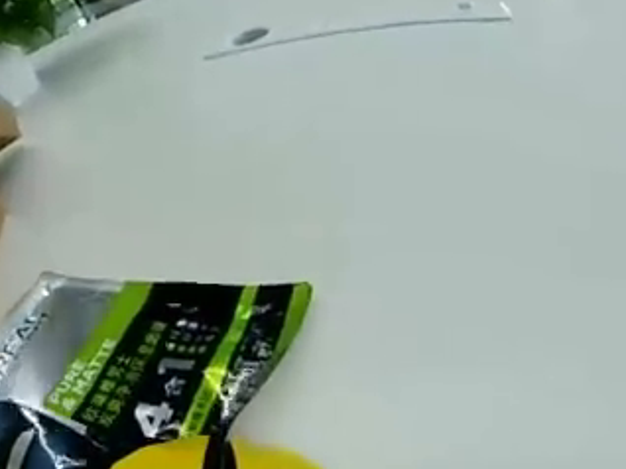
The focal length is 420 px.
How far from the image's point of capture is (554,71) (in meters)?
0.229

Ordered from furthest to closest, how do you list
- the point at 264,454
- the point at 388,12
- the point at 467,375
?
the point at 388,12
the point at 467,375
the point at 264,454

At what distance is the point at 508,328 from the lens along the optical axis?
128 millimetres

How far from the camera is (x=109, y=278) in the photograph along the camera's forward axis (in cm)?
18.8

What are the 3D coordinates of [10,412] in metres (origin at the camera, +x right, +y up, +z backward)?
(-0.117, -0.073, -0.123)

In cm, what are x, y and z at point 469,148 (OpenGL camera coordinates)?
(7.9, 4.2, -19.5)

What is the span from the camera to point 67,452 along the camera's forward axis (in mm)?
112

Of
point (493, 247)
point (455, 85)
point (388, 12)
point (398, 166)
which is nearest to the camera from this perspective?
point (493, 247)

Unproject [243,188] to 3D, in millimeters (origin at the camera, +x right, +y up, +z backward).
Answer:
(-36, 24, -213)

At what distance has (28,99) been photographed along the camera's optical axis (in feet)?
1.765

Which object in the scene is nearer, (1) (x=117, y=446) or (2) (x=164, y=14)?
(1) (x=117, y=446)

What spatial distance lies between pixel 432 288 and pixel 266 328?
0.061 m

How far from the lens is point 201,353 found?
139 mm

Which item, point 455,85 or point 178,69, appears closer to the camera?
point 455,85

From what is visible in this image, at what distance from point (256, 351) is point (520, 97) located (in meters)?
0.203

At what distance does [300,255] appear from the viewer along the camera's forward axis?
17.2 centimetres

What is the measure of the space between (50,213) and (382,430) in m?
0.257

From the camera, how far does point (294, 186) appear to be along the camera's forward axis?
204mm

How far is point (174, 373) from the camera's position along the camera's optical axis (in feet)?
0.440

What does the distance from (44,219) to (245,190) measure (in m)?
0.156

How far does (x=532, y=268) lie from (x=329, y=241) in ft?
0.275

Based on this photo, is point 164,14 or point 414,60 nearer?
point 414,60

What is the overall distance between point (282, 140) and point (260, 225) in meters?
0.068
